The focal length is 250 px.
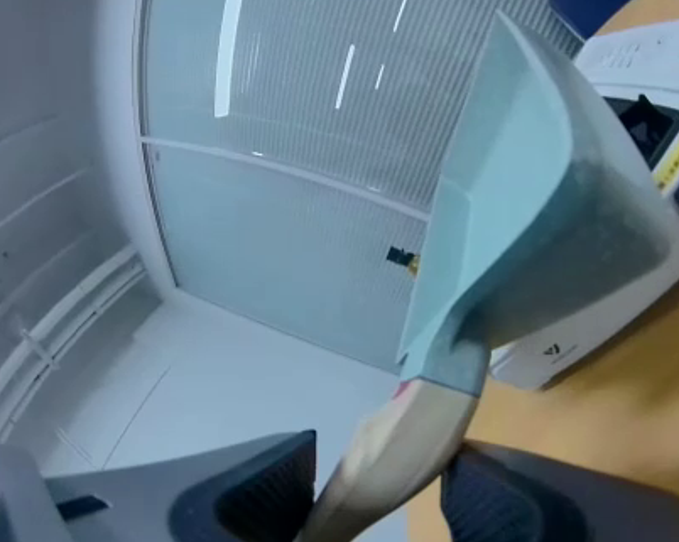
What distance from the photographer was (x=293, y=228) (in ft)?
3.88

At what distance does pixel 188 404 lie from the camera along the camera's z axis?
131.8 centimetres

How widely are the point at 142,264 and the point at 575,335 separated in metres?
2.32

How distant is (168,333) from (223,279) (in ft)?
2.17

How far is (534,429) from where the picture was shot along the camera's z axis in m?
0.17

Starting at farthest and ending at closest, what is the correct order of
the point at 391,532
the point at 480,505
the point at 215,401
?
the point at 215,401, the point at 391,532, the point at 480,505

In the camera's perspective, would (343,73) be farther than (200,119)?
No

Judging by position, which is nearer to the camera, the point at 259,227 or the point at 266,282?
the point at 259,227

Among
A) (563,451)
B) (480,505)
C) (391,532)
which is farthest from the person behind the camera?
(391,532)

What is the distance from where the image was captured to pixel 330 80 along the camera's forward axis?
2.612 feet

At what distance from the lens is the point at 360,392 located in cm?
144.1

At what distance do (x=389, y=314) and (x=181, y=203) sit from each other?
4.165 ft

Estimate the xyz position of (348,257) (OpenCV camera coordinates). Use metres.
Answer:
(0.041, -0.062, 1.170)

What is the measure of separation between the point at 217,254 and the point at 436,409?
1565 millimetres

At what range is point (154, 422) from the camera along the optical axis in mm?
1201

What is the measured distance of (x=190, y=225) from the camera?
138.5cm

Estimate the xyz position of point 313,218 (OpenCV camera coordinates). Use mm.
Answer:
(-115, -228, 1120)

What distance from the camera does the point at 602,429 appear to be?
0.11 meters

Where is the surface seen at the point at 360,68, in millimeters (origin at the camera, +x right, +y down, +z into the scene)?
(50, -673, 747)

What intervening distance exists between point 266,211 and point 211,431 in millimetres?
1215

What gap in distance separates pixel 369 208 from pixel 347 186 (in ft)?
0.40

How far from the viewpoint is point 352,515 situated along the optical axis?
6.2 centimetres

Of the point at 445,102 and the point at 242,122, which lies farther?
the point at 242,122
